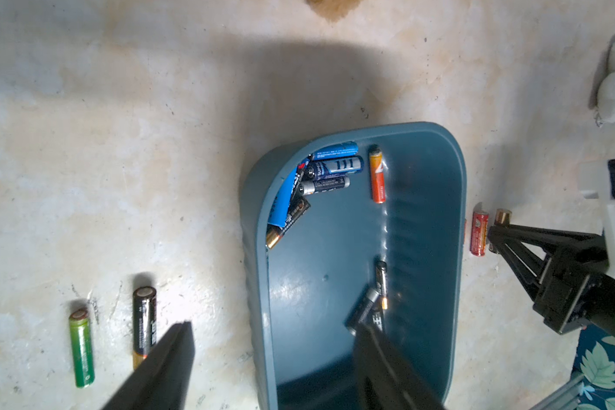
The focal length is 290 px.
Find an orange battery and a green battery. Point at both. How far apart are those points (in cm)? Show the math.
Orange battery: at (374, 157), depth ≈ 24.3 cm
Green battery: at (79, 321), depth ≈ 16.8 cm
Offset in the image plane ≈ 21.5 cm
Depth offset = 24.3 − 16.8 = 7.5 cm
Distance = √(offset in the image plane² + depth offset²) = √(21.5² + 7.5²) = 22.8 cm
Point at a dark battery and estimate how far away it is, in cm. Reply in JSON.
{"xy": [146, 294], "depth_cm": 18.1}
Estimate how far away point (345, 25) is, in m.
0.222
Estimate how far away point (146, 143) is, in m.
0.176
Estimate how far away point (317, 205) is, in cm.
23.3
